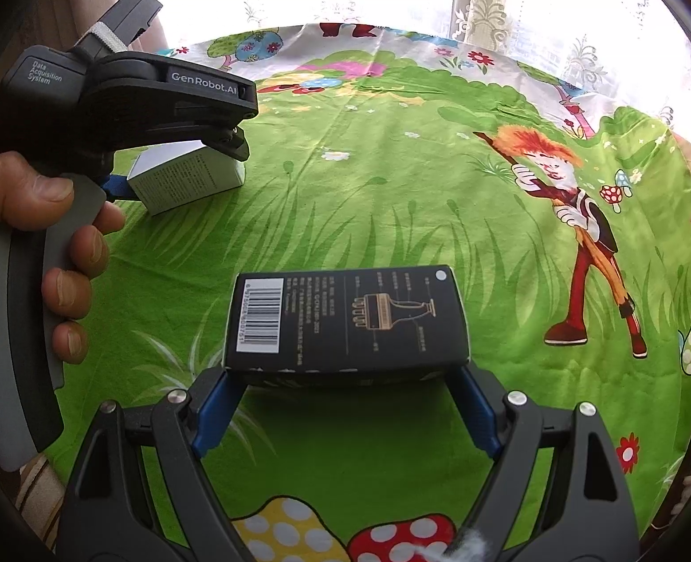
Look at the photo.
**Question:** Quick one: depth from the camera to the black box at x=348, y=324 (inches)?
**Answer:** The camera is 3.5 inches from the black box at x=348, y=324.

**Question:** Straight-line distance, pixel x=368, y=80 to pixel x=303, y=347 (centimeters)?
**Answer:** About 34.5 centimeters.

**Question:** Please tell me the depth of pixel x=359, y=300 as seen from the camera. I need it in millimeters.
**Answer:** 93 millimeters, roughly.

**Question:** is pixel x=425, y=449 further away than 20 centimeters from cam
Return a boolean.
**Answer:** false

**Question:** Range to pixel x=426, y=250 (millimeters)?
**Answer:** 149 millimeters, roughly.

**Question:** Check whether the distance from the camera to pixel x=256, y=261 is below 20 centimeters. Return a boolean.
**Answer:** true

